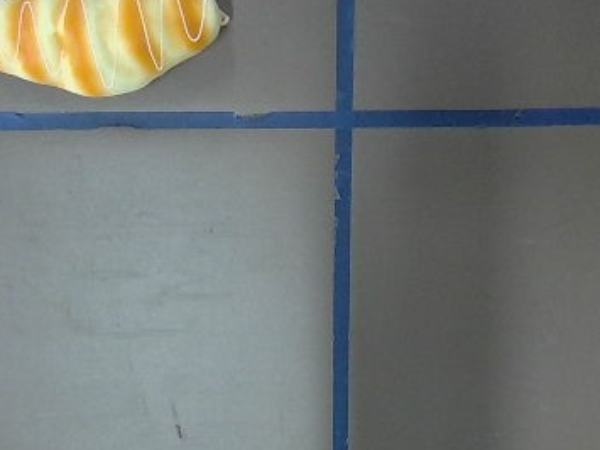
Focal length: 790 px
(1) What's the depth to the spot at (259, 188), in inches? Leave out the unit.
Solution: 18.7
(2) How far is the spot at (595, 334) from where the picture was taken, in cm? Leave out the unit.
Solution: 48.5
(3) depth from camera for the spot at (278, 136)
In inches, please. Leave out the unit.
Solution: 18.5
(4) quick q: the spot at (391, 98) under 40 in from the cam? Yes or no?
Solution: yes
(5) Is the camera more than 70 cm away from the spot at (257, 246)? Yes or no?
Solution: no
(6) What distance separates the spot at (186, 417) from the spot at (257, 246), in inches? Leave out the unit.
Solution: 4.7
